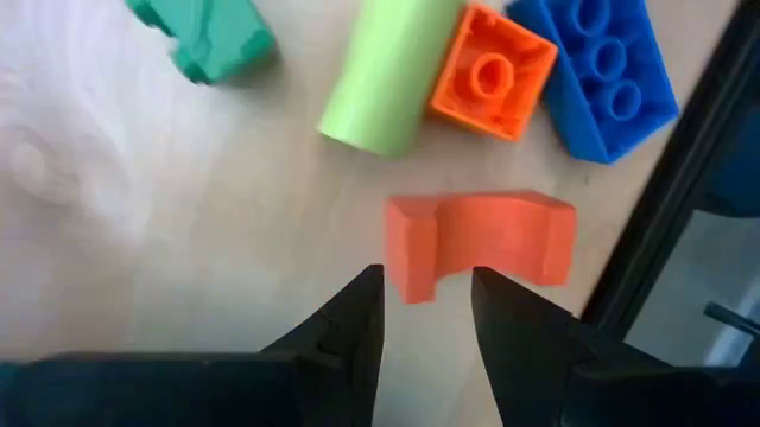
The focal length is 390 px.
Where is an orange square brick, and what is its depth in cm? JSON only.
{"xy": [500, 61], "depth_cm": 11.5}
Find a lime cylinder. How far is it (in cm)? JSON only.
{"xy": [405, 27], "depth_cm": 10.4}
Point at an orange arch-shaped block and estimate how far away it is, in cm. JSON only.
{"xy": [505, 231], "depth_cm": 13.5}
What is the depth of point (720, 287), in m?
1.20
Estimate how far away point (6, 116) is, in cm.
11.1
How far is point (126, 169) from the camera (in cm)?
12.2
